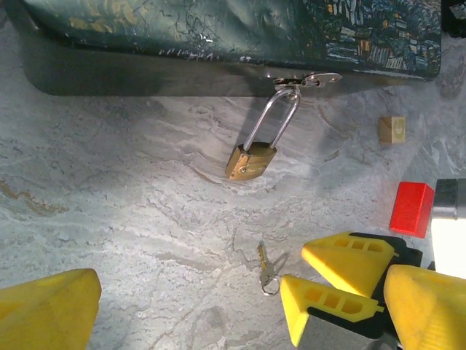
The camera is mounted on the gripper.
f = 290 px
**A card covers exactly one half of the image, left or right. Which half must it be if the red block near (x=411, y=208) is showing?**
Left.

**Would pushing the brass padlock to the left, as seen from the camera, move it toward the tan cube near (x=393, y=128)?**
No.

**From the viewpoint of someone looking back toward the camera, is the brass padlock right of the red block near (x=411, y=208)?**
Yes.

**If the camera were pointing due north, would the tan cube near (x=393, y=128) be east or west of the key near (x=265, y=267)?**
East.

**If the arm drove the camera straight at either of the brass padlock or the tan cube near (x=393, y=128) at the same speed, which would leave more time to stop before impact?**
The tan cube.

